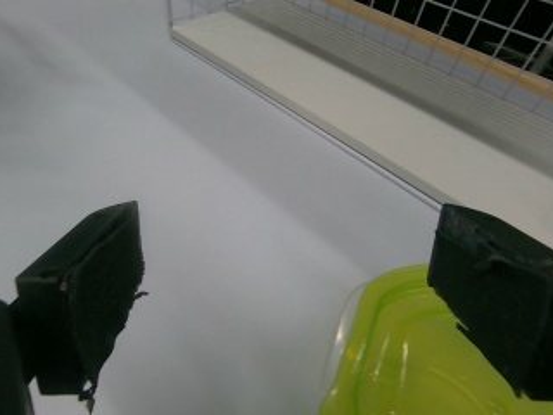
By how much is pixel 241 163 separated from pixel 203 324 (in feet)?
0.415

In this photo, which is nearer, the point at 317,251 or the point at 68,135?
the point at 317,251

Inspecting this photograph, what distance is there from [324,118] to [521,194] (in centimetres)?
14.7

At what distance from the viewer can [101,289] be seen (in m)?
0.070

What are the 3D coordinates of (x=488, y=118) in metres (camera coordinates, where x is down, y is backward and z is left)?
(-0.075, -0.328, -0.177)

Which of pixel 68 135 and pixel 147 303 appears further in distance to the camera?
pixel 68 135

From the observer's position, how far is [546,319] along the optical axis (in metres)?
0.065

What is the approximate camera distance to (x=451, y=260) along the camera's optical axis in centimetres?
8.5

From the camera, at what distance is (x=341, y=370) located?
0.182 metres

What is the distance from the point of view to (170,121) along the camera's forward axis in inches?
11.76

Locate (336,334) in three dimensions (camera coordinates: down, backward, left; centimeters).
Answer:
(6.6, -19.7, -3.1)

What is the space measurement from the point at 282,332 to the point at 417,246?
107 mm

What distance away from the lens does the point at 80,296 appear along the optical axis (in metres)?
0.062

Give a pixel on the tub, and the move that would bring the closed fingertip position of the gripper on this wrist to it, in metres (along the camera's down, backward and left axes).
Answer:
(408,363), offset (0.071, -0.078, -0.065)

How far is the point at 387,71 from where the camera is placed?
365 millimetres

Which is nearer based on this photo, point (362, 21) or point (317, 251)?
point (317, 251)

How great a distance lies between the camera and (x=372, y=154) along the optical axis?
0.936 ft

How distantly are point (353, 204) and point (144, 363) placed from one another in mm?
164
